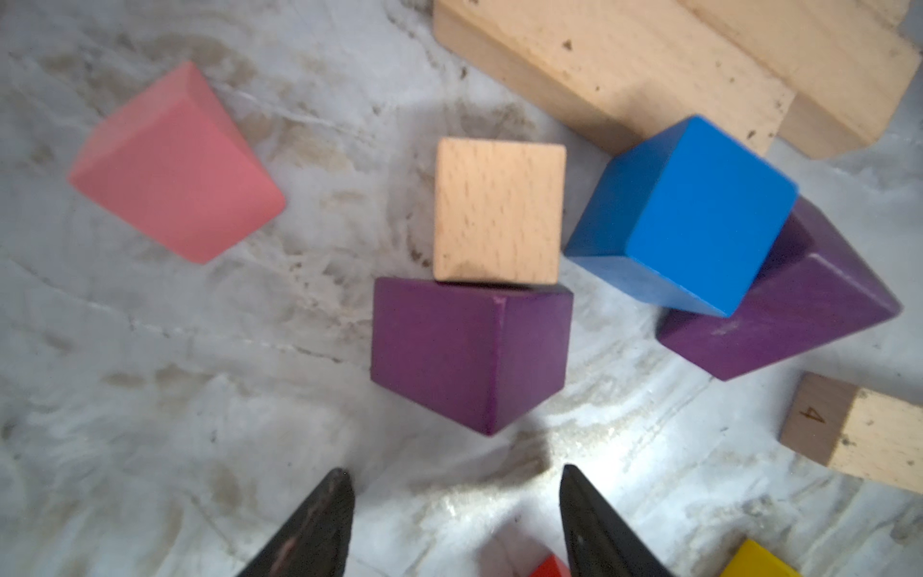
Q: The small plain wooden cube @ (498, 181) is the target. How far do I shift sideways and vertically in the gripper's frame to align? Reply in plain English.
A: To center the small plain wooden cube @ (498, 181) on the tool axis, the gripper moves 0.4in to the right and 3.0in up.
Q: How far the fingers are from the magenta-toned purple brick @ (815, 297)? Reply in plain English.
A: From the fingertips, the distance to the magenta-toned purple brick @ (815, 297) comes to 3.8in.
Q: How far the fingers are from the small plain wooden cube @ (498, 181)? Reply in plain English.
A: From the fingertips, the distance to the small plain wooden cube @ (498, 181) comes to 3.1in.
